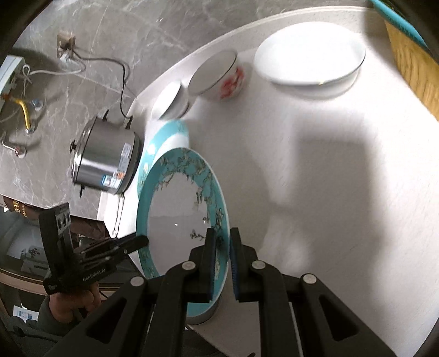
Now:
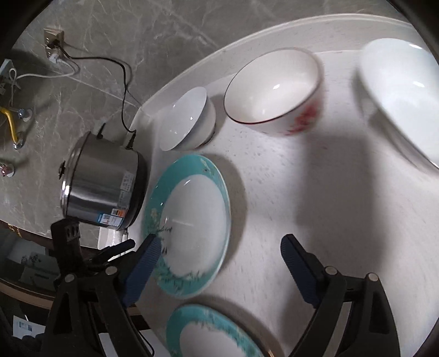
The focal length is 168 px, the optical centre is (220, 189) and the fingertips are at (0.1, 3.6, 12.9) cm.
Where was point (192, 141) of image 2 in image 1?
[171, 113]
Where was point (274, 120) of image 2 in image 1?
[210, 89]
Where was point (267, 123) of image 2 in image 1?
[208, 92]
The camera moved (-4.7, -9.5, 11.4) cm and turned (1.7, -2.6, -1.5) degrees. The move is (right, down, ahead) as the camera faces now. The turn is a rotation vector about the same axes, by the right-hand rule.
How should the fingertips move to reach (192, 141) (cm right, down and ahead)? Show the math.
In image 1: (171, 113)
Lens distortion: too large to triangulate
Estimated depth ≈ 22.7 cm
Right of the camera ≈ -3.9 cm
Down from the camera ≈ -6.8 cm
From the fingertips = (right, down, depth) - fingertips = (-3.9, -6.8, 22.7) - (0.1, 3.6, 12.9) = (-4.0, -10.4, 9.8) cm
Is that point where the fingertips would close? no
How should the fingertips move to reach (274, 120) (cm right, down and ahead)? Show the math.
In image 1: (210, 89)
Lens distortion: too large to triangulate
Estimated depth ≈ 11.9 cm
Right of the camera ≈ 4.2 cm
Down from the camera ≈ -5.4 cm
From the fingertips = (right, down, depth) - fingertips = (4.2, -5.4, 11.9) - (0.1, 3.6, 12.9) = (4.1, -9.0, -1.0) cm
Is that point where the fingertips would close? no
